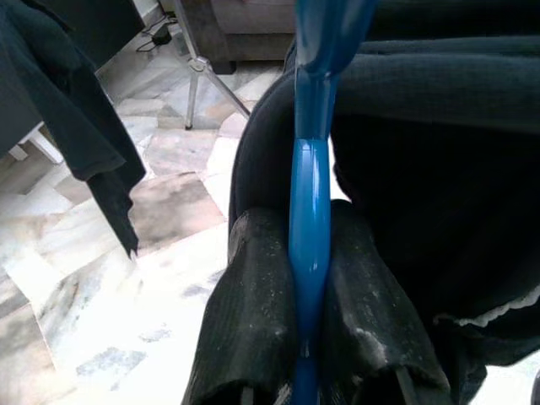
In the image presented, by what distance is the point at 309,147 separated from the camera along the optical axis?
7.2 centimetres

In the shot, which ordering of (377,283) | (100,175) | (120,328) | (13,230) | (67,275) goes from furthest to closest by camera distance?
(13,230), (67,275), (120,328), (100,175), (377,283)

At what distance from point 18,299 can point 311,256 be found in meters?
1.274

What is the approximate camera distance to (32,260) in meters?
1.120

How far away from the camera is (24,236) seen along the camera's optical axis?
1195mm

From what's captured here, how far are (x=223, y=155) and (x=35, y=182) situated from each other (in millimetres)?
796

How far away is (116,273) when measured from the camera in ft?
3.335

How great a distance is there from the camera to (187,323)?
875 mm

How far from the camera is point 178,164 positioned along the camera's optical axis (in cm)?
126.5

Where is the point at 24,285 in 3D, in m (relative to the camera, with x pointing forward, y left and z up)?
(1.062, 0.773, -0.266)

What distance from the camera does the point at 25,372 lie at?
0.884 metres

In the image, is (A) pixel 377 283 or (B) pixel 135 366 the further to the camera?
(B) pixel 135 366

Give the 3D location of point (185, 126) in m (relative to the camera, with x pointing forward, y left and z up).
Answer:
(1.405, 0.357, 0.308)

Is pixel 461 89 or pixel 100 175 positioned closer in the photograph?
pixel 461 89

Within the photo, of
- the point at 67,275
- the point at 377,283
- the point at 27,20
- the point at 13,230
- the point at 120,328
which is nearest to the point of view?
the point at 377,283

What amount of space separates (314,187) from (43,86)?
0.647m

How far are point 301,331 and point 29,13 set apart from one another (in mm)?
756

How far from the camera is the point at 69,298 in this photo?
99.7 cm

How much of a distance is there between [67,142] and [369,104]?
0.663 metres

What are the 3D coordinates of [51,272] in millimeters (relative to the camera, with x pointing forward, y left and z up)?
(1070, 694, -228)

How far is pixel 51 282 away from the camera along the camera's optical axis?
104.7cm

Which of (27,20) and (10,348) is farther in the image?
(10,348)

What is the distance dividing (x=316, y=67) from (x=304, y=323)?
4.9cm
